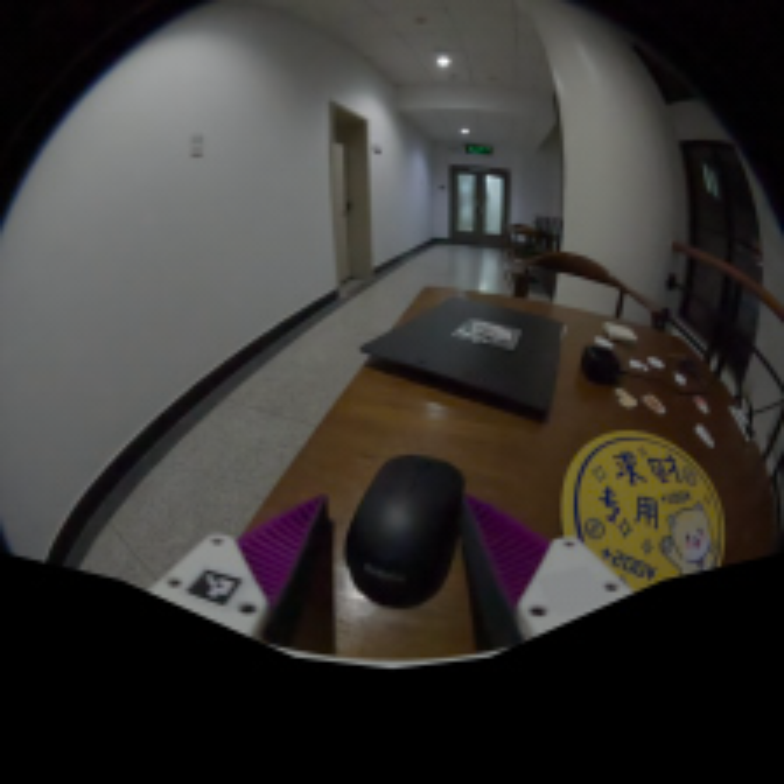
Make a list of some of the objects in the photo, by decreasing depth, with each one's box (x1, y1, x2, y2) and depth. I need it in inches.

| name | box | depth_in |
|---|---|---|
| glass double door | [452, 168, 508, 245] | 213.9 |
| beige door | [332, 144, 350, 284] | 119.0 |
| wooden chair | [508, 252, 668, 329] | 41.1 |
| black laptop | [360, 298, 564, 416] | 14.2 |
| small black round object | [581, 346, 620, 385] | 12.7 |
| small sticker | [616, 388, 637, 410] | 12.0 |

